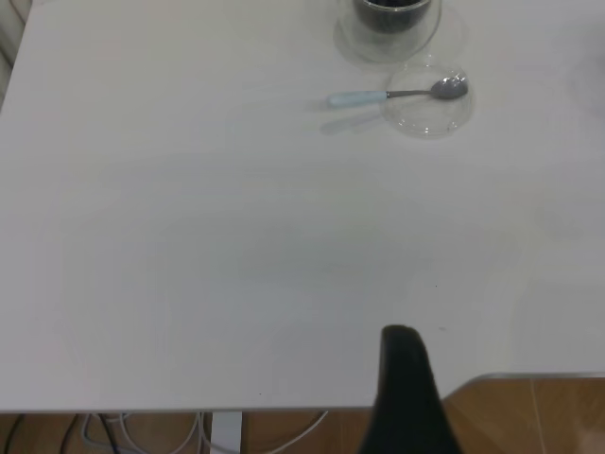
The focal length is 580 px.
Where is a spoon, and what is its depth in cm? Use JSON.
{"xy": [450, 89], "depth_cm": 57.1}
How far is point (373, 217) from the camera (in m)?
0.52
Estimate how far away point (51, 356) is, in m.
0.47
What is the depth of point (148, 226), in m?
0.52
